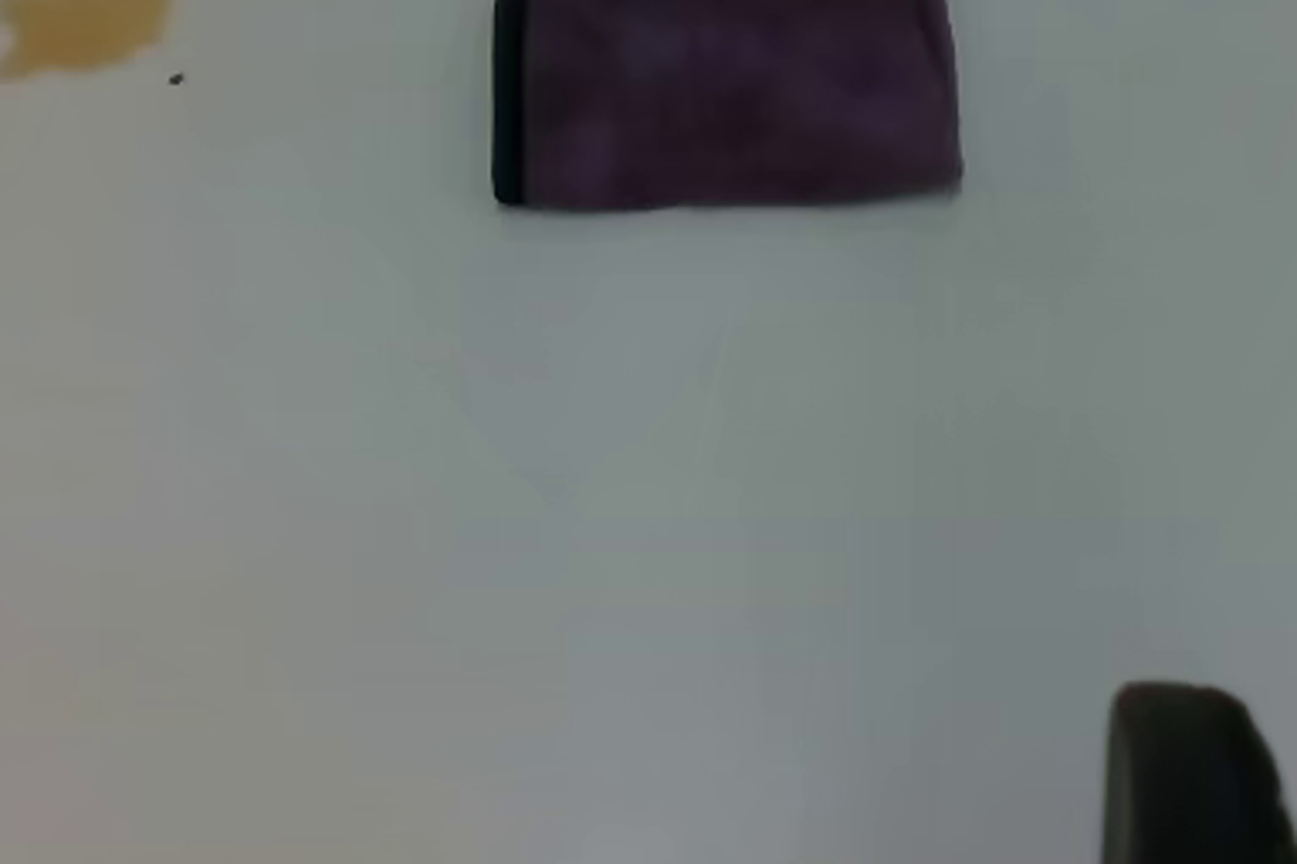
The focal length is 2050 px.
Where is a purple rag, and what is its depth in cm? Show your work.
Pixel: (729, 38)
Edge pixels: (496, 15), (949, 15)
Apparent span = 949 - 496 = 453 px
Physical span ≈ 12.8 cm
Depth = focal length × physical span / apparent span = 2050 × 12.8 / 453 = 57.9 cm
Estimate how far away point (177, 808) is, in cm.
47.1
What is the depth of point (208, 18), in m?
0.59
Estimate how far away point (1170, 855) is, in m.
0.10
